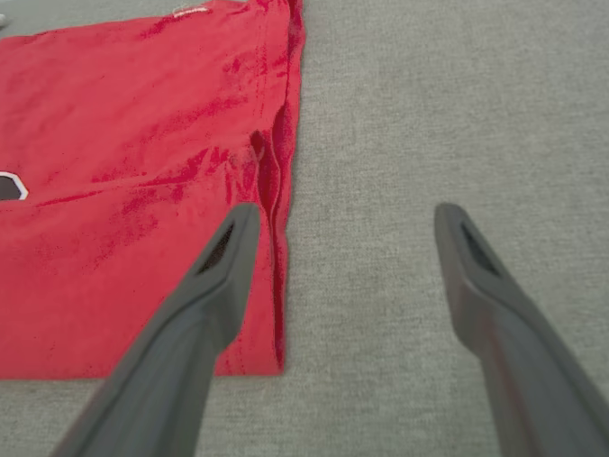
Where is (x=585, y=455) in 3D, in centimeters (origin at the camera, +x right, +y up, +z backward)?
(3.6, -3.0, -5.6)

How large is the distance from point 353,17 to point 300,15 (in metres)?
0.03

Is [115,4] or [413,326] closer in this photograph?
[413,326]

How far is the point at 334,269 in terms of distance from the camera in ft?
0.61

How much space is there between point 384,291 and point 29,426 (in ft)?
0.49

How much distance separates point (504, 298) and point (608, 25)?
22.6 cm

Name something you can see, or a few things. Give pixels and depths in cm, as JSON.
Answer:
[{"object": "garment", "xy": [35, 233], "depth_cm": 22.4}]

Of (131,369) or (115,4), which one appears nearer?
(131,369)

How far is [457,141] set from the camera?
0.20 m

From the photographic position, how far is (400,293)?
0.573ft

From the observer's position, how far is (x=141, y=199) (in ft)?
0.72

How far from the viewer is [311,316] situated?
0.587 feet

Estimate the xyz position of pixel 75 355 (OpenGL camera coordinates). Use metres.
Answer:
(-0.093, -0.052, -0.192)

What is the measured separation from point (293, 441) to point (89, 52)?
0.915ft

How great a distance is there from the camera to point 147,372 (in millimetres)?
69

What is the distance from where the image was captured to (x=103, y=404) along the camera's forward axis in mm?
65

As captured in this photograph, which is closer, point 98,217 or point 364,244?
point 364,244

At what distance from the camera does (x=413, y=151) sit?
7.96 inches
